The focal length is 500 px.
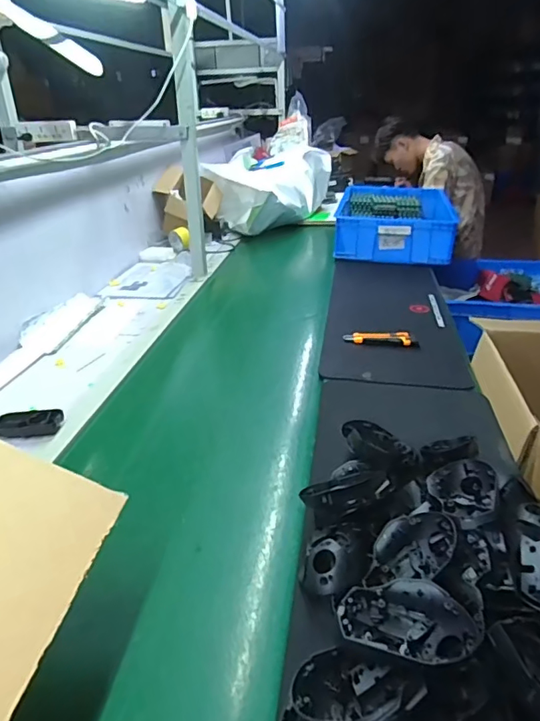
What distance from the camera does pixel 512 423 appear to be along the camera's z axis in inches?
31.49

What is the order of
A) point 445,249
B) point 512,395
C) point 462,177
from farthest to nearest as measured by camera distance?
point 462,177
point 445,249
point 512,395

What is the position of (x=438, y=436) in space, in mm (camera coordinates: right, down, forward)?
(291, 131, 866)

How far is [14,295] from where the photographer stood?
1.122 m

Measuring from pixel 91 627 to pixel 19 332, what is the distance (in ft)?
2.626

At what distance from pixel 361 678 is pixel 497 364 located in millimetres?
633

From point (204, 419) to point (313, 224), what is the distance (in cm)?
159.2

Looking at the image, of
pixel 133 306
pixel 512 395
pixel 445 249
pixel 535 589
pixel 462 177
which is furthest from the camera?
pixel 462 177

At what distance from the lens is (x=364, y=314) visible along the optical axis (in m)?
1.256

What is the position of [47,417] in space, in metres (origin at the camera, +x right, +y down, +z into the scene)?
(-0.379, 0.098, 0.855)

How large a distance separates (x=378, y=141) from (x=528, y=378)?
1.293 m

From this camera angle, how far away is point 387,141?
2.159 metres

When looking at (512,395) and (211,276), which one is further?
(211,276)

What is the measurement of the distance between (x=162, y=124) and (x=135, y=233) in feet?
1.548

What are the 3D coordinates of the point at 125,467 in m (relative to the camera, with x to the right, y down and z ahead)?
(-0.214, 0.159, 0.741)

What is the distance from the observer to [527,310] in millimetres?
1543

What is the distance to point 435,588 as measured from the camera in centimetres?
45.3

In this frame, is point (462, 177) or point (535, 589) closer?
point (535, 589)

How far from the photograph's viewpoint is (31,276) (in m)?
1.187

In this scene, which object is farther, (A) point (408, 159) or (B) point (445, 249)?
(A) point (408, 159)

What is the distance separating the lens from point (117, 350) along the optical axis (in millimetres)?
1129

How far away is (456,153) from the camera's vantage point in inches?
86.59

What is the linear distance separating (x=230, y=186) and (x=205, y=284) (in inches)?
29.36
